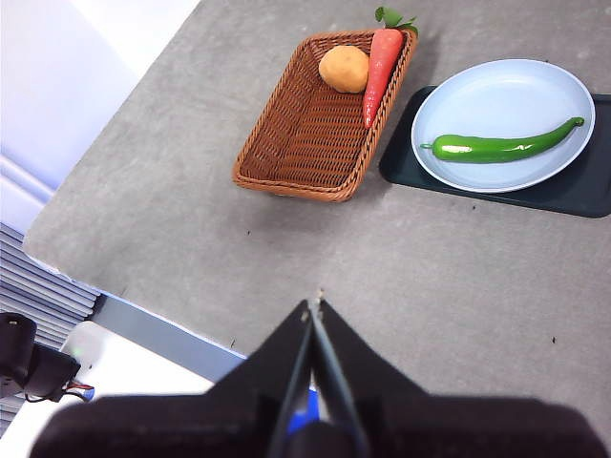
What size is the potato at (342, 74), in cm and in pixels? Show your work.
Physical size ~ 6.2 cm
Endpoints: (341, 91), (345, 45)
Size in pixels = sqrt((345 - 341)**2 + (91 - 45)**2) = 46 px
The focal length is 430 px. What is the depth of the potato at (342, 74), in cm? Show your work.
Depth = focal length * physical size / size in pixels = 430 * 6.2 / 46 = 58.0 cm
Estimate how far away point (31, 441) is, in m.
0.550
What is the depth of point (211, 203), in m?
0.653
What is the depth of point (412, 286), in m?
0.471
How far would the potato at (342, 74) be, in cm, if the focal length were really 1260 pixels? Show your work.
Depth = focal length * physical size / size in pixels = 1260 * 6.2 / 46 = 169.8 cm
